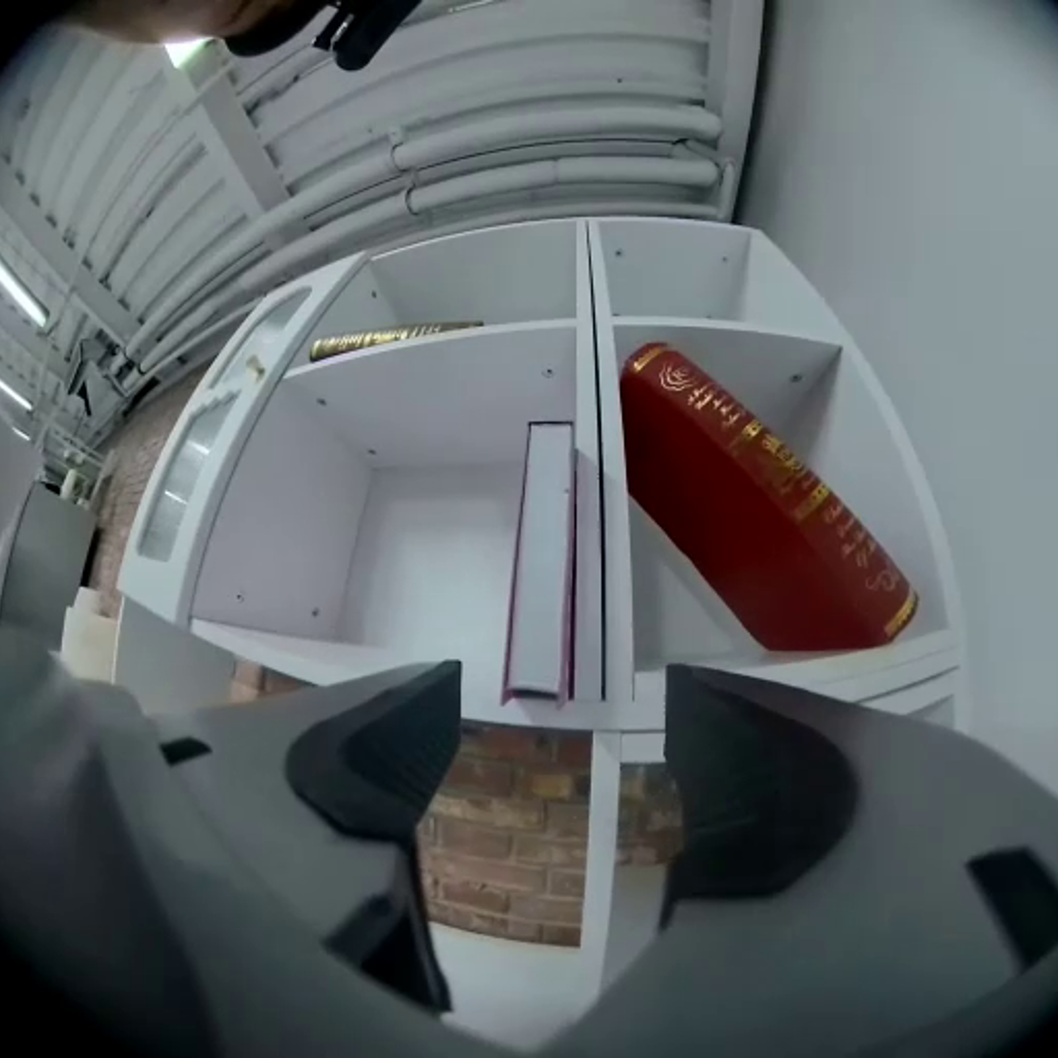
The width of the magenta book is 3.0 centimeters.
